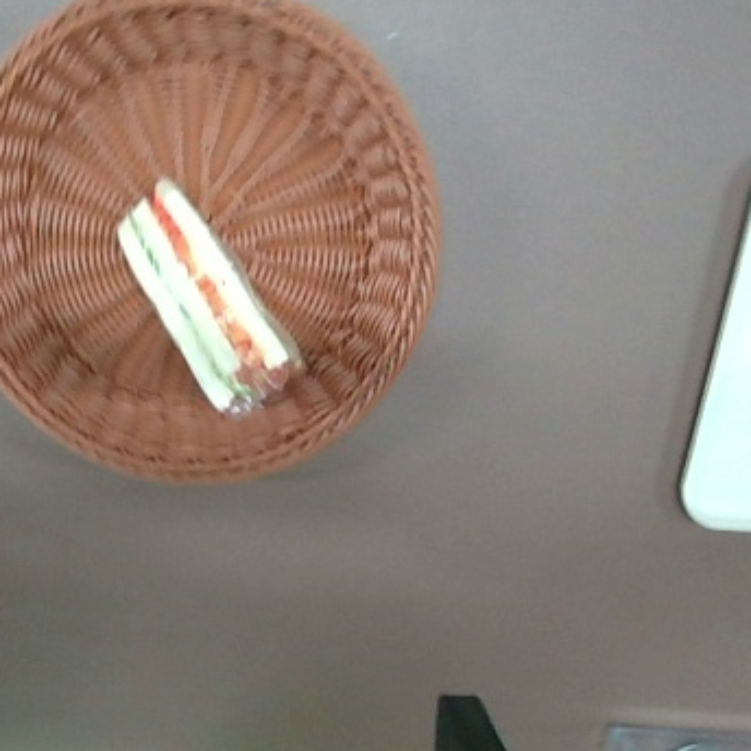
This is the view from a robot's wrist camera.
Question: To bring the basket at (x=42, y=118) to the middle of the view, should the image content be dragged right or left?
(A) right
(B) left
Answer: A

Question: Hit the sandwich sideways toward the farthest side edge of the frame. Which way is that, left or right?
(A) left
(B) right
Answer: B

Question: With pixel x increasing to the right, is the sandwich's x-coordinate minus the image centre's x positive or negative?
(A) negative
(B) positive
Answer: A

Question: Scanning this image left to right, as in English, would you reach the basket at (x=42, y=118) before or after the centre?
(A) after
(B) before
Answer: B

